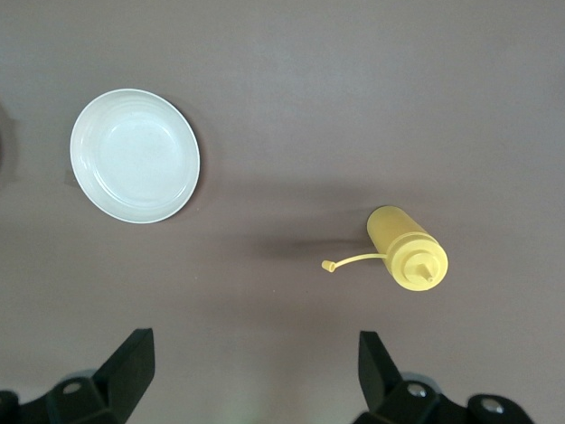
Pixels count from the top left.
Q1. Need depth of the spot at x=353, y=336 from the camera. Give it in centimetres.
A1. 58.9 centimeters

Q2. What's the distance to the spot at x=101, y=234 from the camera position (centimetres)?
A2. 57.6 centimeters

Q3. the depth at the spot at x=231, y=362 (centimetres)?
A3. 61.8 centimeters

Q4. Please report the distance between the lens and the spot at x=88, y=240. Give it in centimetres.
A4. 58.0 centimeters

